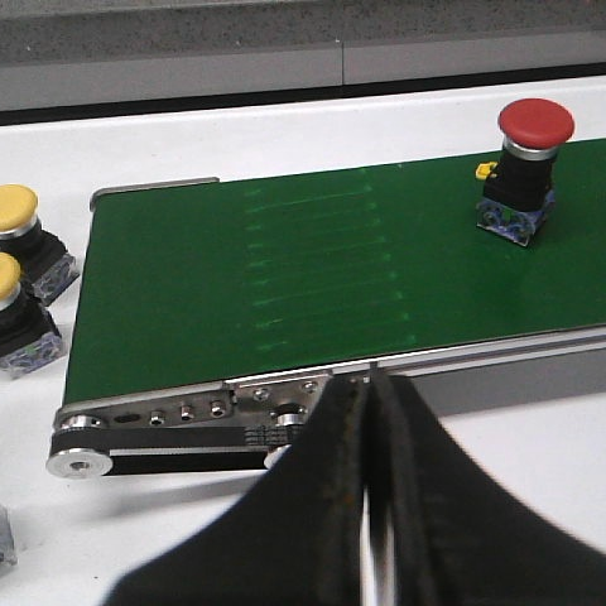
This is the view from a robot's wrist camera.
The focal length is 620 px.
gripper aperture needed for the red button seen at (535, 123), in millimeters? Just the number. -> 37
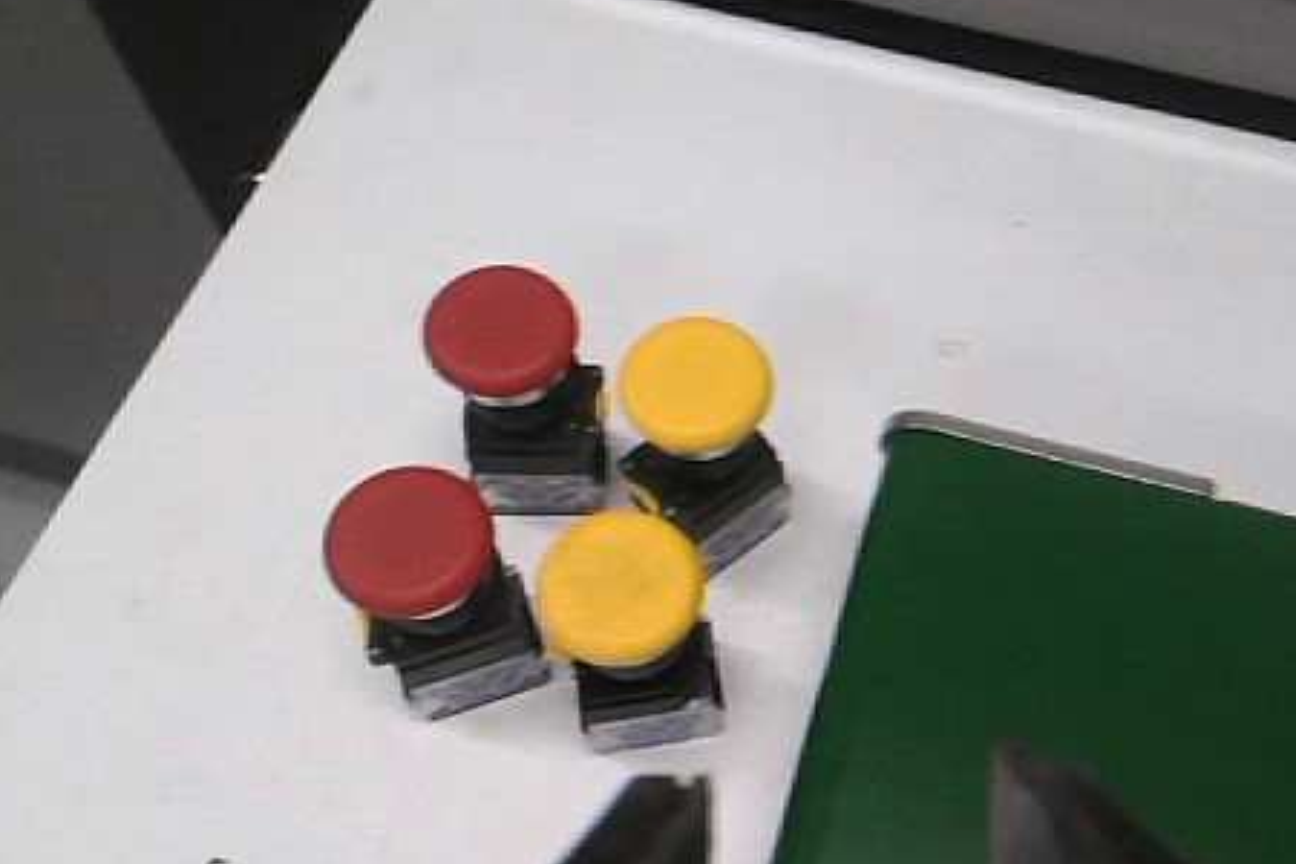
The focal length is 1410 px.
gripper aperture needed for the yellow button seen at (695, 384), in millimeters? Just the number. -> 37
